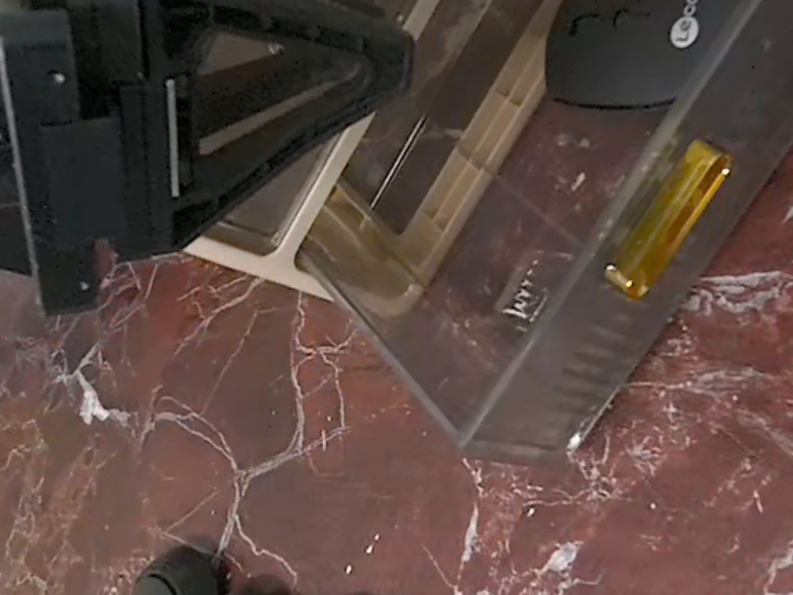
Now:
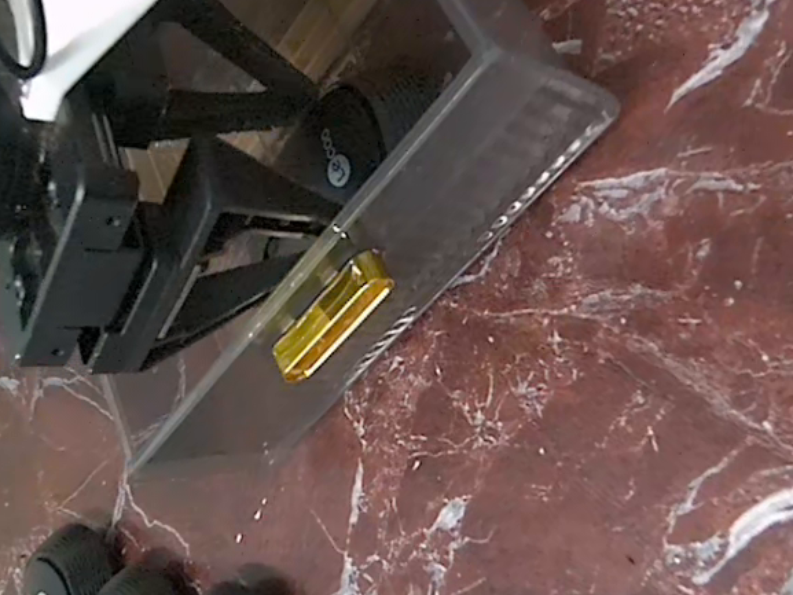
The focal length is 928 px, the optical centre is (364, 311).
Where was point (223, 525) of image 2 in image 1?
[333, 557]
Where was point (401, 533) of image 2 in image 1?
[513, 572]
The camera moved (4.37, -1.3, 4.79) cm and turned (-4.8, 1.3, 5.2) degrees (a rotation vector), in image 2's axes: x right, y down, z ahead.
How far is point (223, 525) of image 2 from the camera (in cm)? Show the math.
In image 1: (333, 557)
Lens distortion: small, but non-square pixels can throw off triangulation
Estimated depth: about 39.3 cm
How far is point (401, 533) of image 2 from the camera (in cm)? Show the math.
In image 1: (513, 572)
Lens distortion: small, but non-square pixels can throw off triangulation
Estimated depth: about 32.1 cm
